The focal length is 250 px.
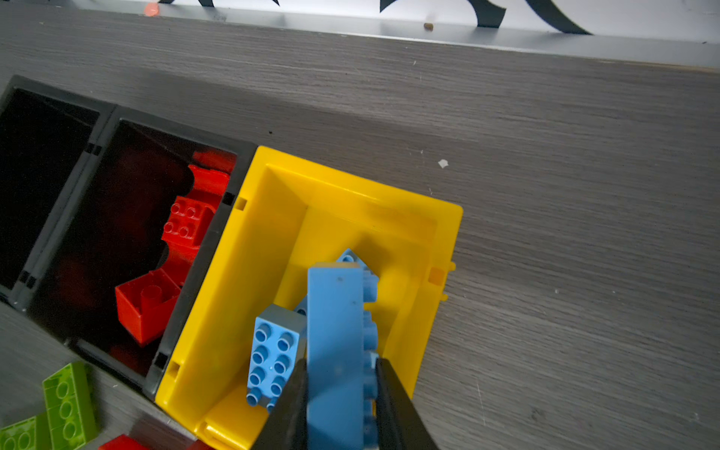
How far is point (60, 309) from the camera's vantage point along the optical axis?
0.568 feet

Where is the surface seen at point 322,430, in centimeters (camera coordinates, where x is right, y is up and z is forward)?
(-0.7, -5.8, 7.7)

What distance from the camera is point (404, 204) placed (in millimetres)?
130

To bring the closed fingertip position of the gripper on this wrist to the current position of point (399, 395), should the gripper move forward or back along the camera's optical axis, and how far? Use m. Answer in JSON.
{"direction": "back", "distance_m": 0.019}

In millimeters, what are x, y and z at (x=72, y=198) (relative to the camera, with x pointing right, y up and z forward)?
(-180, 19, 167)

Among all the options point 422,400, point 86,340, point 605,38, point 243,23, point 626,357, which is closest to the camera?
point 422,400

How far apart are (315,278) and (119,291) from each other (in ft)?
0.594

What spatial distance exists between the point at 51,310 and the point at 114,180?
9.1 centimetres

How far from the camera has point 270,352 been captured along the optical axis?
0.533 feet

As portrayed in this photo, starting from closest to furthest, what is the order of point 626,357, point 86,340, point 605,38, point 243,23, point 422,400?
point 422,400, point 626,357, point 86,340, point 605,38, point 243,23

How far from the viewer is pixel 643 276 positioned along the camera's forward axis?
171mm

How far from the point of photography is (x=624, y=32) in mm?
212

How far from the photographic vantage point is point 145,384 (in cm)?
13.3

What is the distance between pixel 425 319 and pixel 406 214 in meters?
0.050

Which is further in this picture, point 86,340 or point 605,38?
point 605,38

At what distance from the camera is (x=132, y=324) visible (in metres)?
0.185

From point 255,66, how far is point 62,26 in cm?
32.6

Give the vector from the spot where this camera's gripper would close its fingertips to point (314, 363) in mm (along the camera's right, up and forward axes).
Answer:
(-8, 10, -14)

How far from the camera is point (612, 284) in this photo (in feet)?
0.569

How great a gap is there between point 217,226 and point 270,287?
65mm

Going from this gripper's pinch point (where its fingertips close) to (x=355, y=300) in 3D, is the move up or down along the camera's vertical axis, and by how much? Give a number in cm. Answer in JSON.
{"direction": "up", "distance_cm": 2.8}

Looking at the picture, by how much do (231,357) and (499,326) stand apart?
0.186 meters

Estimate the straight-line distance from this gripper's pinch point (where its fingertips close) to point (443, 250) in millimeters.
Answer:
68

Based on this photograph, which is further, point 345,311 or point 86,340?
point 86,340

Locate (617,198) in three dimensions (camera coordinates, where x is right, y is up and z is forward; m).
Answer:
(0.200, 0.020, 0.184)

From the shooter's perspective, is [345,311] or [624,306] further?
[624,306]

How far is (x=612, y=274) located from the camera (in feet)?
0.574
